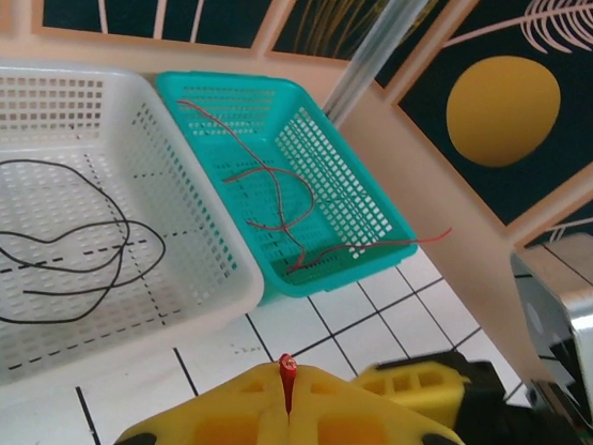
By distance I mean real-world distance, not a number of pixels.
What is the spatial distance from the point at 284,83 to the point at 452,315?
0.462 metres

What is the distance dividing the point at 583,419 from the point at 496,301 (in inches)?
26.62

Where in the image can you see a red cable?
(286, 374)

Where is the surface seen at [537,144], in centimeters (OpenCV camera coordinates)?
(37.9, -12.1, 68.1)

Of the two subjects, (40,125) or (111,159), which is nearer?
(40,125)

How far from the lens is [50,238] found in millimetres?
441

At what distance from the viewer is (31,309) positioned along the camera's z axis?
1.269 ft

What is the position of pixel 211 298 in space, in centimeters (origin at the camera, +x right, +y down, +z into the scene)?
(-9.2, 8.2, 44.9)

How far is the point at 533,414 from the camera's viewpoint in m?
0.168

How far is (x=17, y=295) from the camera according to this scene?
1.276ft

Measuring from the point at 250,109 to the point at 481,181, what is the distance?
1.368ft

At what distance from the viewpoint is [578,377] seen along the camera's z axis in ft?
0.395

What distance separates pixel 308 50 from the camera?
765 mm

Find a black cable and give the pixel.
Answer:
(44, 243)

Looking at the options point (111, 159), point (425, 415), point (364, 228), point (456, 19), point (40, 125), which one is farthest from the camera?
point (456, 19)

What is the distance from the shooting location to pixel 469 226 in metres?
0.776

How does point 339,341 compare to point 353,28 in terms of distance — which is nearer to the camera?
point 339,341

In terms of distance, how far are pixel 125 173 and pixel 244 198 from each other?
0.171 metres

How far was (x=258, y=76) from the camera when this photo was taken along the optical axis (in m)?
0.651
